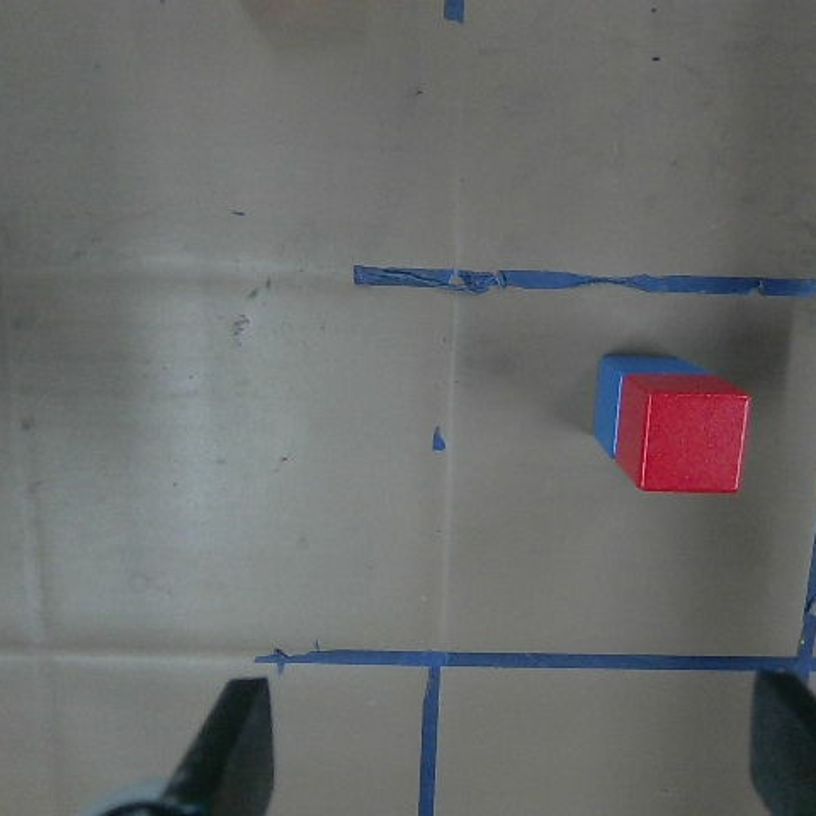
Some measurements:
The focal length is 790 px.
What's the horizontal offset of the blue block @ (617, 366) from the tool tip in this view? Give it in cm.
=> right 7.9 cm
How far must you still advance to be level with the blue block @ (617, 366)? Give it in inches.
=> about 11.0 in
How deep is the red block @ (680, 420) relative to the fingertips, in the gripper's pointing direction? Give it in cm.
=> about 21.0 cm
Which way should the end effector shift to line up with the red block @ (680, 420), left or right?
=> right
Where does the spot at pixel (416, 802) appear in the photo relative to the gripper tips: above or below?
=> below
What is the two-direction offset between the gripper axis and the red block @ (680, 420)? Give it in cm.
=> right 9.4 cm / up 2.9 cm
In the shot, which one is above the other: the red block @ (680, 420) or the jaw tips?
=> the red block @ (680, 420)
